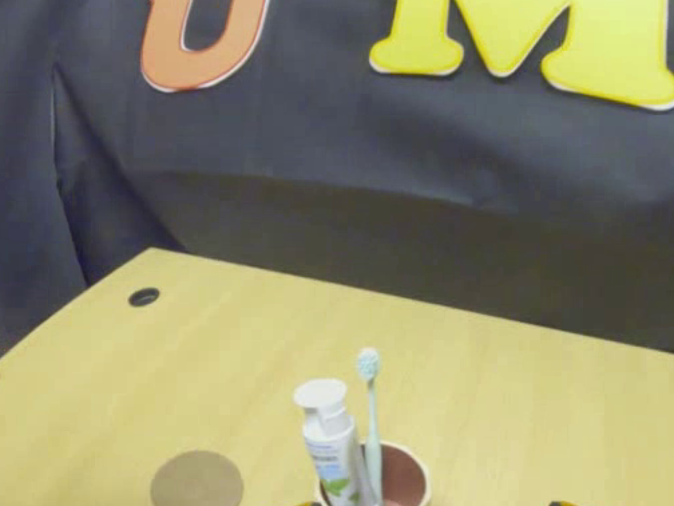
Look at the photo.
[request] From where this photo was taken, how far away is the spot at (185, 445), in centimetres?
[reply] Maybe 38.0 centimetres.
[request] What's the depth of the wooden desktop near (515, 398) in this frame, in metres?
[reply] Somewhere near 0.421 metres.
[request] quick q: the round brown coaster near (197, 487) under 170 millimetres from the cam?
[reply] No.
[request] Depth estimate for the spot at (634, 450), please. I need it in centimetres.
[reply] The depth is 32.1 centimetres.
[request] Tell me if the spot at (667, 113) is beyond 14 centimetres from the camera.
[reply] Yes.
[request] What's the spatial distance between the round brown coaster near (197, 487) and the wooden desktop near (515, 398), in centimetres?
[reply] roughly 35.5 centimetres
